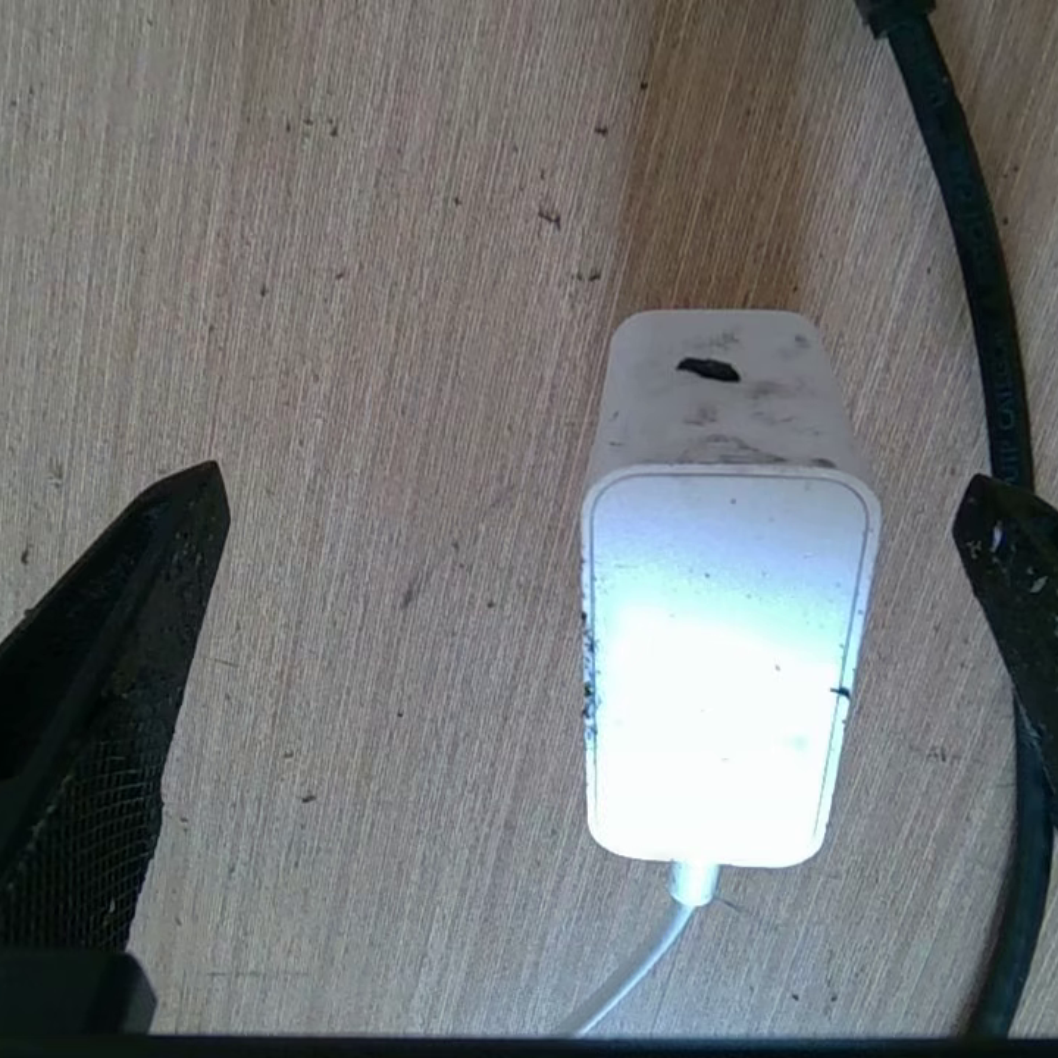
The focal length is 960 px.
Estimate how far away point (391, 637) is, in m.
0.16
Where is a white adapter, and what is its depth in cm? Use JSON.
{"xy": [731, 504], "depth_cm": 9.0}
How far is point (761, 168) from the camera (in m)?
0.13
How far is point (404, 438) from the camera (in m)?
0.15
